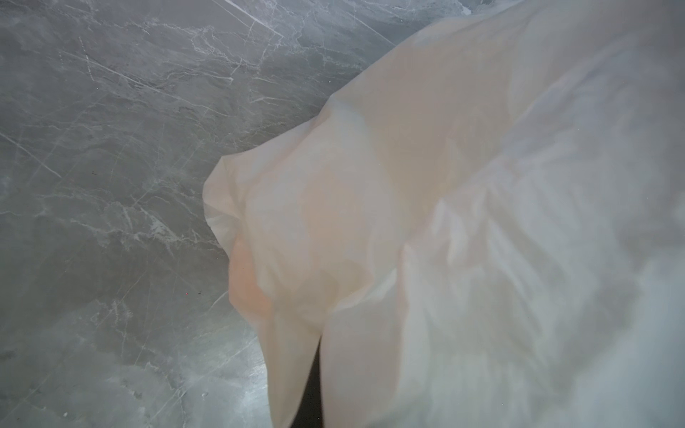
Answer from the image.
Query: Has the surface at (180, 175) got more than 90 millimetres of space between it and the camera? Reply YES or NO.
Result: YES
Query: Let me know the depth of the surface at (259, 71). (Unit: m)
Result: approximately 0.247 metres
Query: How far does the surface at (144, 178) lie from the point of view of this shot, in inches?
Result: approximately 8.7 inches
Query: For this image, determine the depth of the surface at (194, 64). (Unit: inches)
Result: approximately 9.3 inches
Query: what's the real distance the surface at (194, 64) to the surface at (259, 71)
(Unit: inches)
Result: approximately 2.5 inches
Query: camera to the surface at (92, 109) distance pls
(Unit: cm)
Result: approximately 21.9 centimetres
